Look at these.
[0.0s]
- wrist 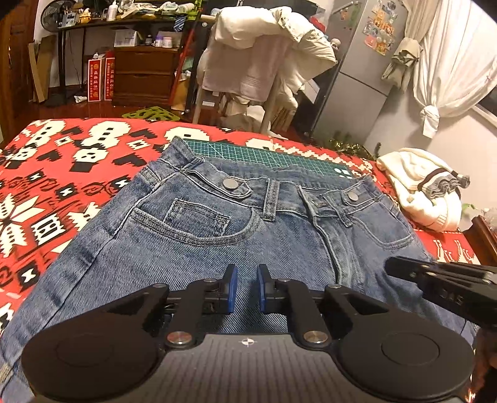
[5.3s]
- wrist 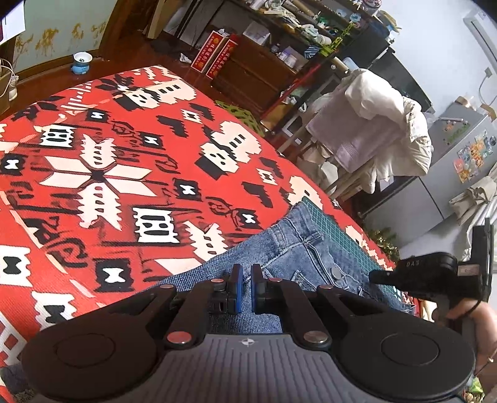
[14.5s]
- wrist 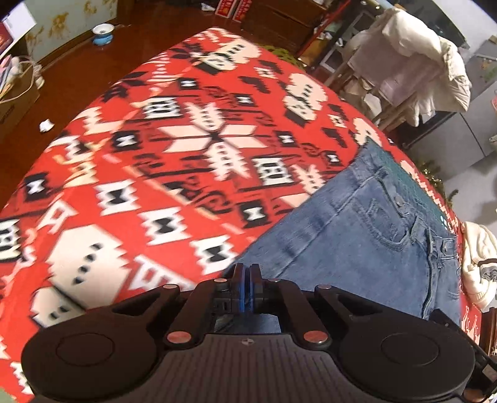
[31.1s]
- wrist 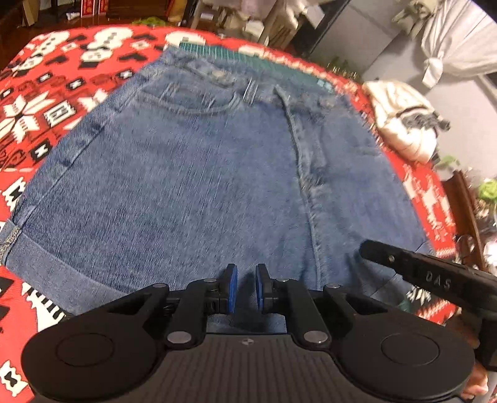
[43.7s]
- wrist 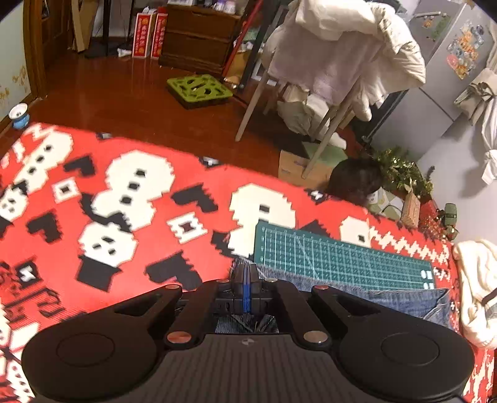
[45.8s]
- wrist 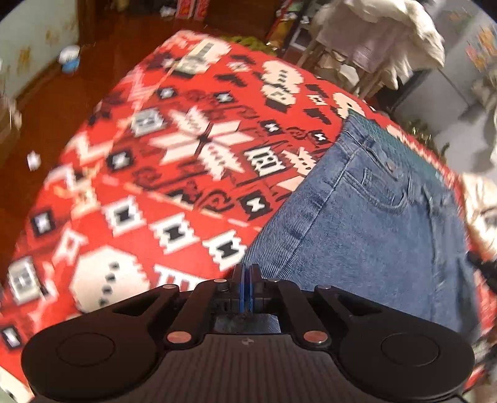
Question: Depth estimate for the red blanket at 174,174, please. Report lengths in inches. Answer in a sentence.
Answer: Seen from the camera, the red blanket at 174,174 lies at a depth of 7.5 inches.

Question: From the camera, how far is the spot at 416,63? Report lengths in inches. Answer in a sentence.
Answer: The camera sees the spot at 416,63 at a depth of 25.6 inches.

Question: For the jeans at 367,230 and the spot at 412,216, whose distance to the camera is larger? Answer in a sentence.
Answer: Of the jeans at 367,230 and the spot at 412,216, the one farther from the camera is the spot at 412,216.

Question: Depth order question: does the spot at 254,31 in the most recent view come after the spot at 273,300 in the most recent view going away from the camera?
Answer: yes

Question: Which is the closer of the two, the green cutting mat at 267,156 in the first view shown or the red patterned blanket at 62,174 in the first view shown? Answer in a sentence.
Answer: Between the green cutting mat at 267,156 in the first view shown and the red patterned blanket at 62,174 in the first view shown, the one more in the foreground is the red patterned blanket.

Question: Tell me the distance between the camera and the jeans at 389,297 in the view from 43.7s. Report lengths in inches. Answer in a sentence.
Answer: The range from the camera to the jeans at 389,297 in the view from 43.7s is 8.2 inches.

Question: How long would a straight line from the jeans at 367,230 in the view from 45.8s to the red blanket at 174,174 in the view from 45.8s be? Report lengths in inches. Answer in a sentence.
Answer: distance from the jeans at 367,230 in the view from 45.8s to the red blanket at 174,174 in the view from 45.8s is roughly 7.9 inches

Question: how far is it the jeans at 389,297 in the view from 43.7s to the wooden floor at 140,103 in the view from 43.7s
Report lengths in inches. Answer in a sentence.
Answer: The distance separating the jeans at 389,297 in the view from 43.7s and the wooden floor at 140,103 in the view from 43.7s is roughly 49.6 inches.

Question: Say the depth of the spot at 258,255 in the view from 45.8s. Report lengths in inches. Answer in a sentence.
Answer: The spot at 258,255 in the view from 45.8s appears at a camera distance of 7.1 inches.

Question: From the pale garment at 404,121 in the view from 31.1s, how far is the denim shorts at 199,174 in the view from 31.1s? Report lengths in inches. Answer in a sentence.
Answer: The pale garment at 404,121 in the view from 31.1s and the denim shorts at 199,174 in the view from 31.1s sit about 15.9 inches from each other.

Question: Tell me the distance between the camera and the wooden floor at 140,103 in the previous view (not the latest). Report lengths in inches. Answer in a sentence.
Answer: Seen from the camera, the wooden floor at 140,103 in the previous view (not the latest) lies at a depth of 39.3 inches.

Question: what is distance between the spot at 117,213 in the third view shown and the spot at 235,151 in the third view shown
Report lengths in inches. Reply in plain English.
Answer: Straight-line distance, the spot at 117,213 in the third view shown to the spot at 235,151 in the third view shown: 4.7 inches.

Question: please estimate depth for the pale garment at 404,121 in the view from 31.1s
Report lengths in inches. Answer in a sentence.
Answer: The pale garment at 404,121 in the view from 31.1s has a depth from the camera of 13.5 inches.

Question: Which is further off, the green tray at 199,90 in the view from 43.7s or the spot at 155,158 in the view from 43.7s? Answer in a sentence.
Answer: Of the green tray at 199,90 in the view from 43.7s and the spot at 155,158 in the view from 43.7s, the one with the larger depth is the green tray at 199,90 in the view from 43.7s.

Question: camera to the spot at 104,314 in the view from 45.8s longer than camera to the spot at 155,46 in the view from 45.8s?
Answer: no

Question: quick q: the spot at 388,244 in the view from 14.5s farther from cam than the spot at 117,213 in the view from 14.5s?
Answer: yes

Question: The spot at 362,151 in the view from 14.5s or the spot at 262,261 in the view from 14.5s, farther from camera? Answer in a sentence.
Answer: Comparing how far the spot at 362,151 in the view from 14.5s and the spot at 262,261 in the view from 14.5s are from the camera, the farther is the spot at 362,151 in the view from 14.5s.

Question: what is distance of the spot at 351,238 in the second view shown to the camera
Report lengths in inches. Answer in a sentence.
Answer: By my estimate, the spot at 351,238 in the second view shown is 13.7 inches from the camera.

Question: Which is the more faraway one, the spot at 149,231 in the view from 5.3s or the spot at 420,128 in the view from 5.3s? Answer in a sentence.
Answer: Of the spot at 149,231 in the view from 5.3s and the spot at 420,128 in the view from 5.3s, the one farther from the camera is the spot at 420,128 in the view from 5.3s.

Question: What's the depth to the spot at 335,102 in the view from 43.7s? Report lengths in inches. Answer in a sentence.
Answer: The depth of the spot at 335,102 in the view from 43.7s is 27.7 inches.

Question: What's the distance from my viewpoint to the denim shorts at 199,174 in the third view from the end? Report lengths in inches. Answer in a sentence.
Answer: Looking through the camera, the denim shorts at 199,174 in the third view from the end is about 7.6 inches away.

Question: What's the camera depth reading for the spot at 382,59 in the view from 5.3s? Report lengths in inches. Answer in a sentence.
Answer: By my estimate, the spot at 382,59 in the view from 5.3s is 48.5 inches from the camera.

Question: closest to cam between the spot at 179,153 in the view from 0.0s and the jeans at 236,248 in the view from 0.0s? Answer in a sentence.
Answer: Between the spot at 179,153 in the view from 0.0s and the jeans at 236,248 in the view from 0.0s, the one more in the foreground is the jeans at 236,248 in the view from 0.0s.

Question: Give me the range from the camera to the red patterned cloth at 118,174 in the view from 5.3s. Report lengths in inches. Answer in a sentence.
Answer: Relative to the camera, the red patterned cloth at 118,174 in the view from 5.3s sits at a depth of 6.6 inches.

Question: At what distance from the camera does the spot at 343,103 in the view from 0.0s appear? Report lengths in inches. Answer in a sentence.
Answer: The spot at 343,103 in the view from 0.0s appears at a camera distance of 57.0 inches.

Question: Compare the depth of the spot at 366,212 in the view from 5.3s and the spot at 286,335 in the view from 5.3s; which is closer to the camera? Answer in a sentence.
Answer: For the spot at 366,212 in the view from 5.3s versus the spot at 286,335 in the view from 5.3s, closer to the camera is the spot at 286,335 in the view from 5.3s.

